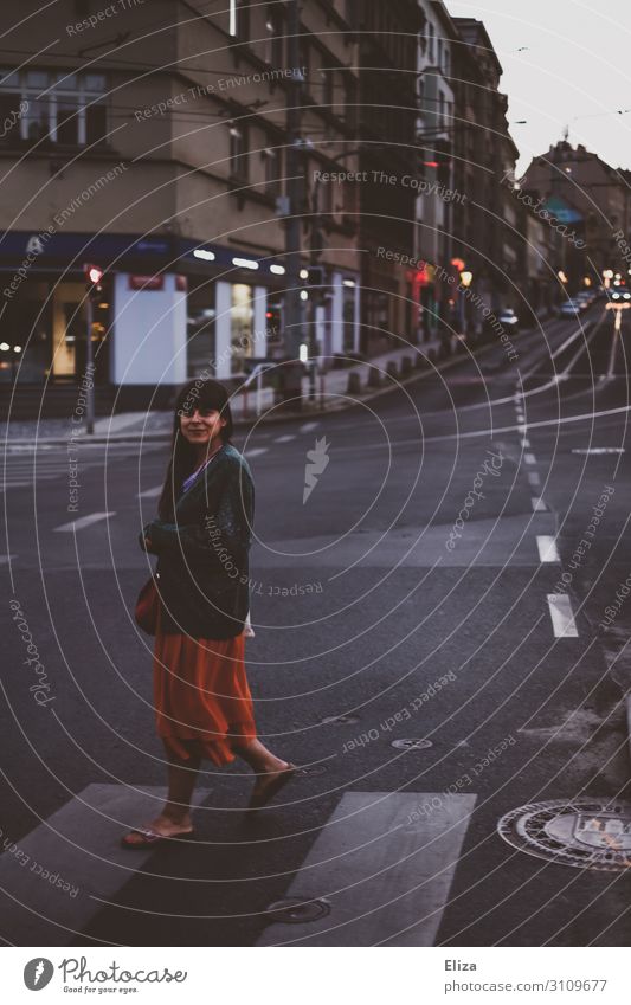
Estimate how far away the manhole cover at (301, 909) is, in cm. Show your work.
Edges: (265, 911), (330, 910)
Physical span ≈ 23.5 cm
Span in the image = sqrt((330 - 265)^2 + (911 - 910)^2) = 65 px
Focal length ≈ 1430 px
Depth = focal length * physical span / span in the image = 1430 * 23.5 / 65 = 517.0 cm
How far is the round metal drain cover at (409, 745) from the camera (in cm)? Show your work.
Edges: (391, 745), (432, 743)
Physical span ≈ 21.6 cm
Span in the image = sqrt((432 - 391)^2 + (745 - 743)^2) = 41 px
Depth = focal length * physical span / span in the image = 1430 * 21.6 / 41 = 753.4 cm
